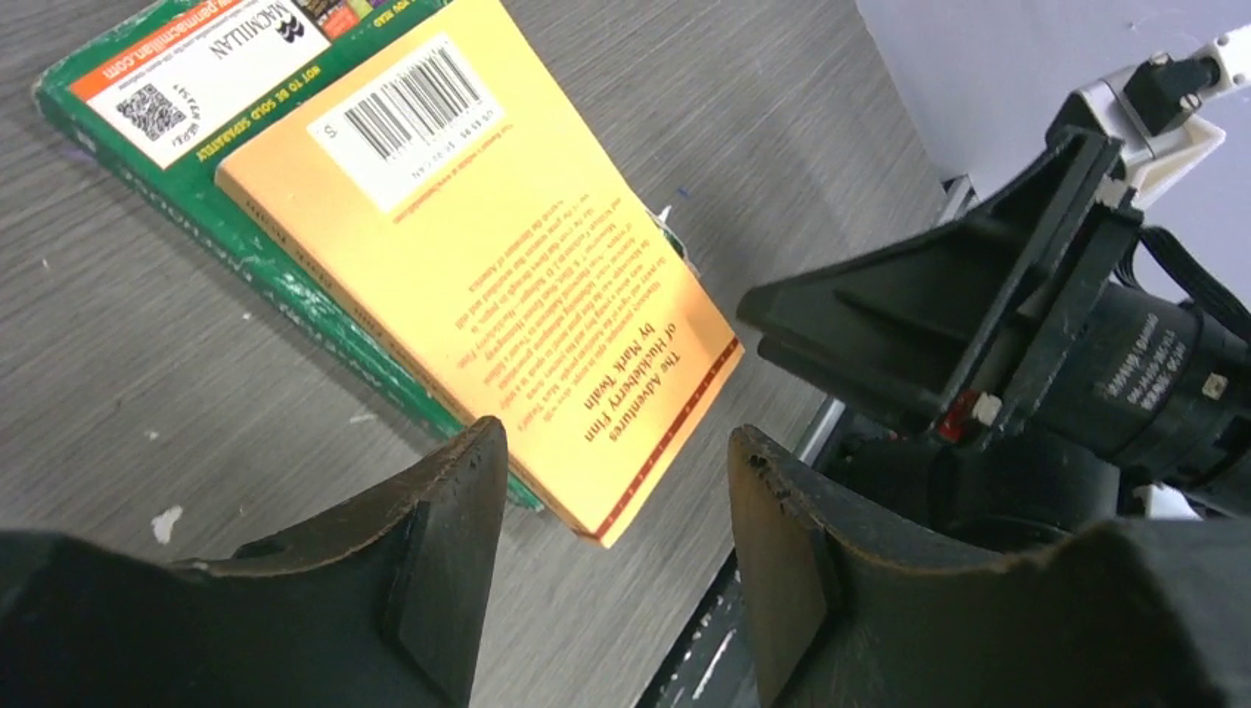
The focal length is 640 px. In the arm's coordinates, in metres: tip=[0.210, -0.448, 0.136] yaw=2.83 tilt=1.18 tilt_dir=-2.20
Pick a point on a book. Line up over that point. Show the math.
Book: at (431, 185)
Spot straight below the gripper: (430, 454)
Error right in the picture ≈ -0.025 m
Error up in the picture ≈ 0.083 m
Picture right, in the arm's axes = (cos(yaw), sin(yaw)) = (cos(2.83), sin(2.83)) = (-0.952, 0.307)
Picture up, in the arm's axes = (-sin(yaw), cos(yaw)) = (-0.307, -0.952)
Move = error right · picture right + error up · picture up = -0.025 · (-0.952, 0.307) + 0.083 · (-0.307, -0.952) = (-0.002, -0.087) m
Goal = tip + move = (0.210, -0.448) + (-0.002, -0.087) = (0.208, -0.535) m
Distance to move = √((-0.002)² + (-0.087)²) = 0.087 m
Lined up before moving (within 0.02 m)? 0.087 ≥ 0.02, so no
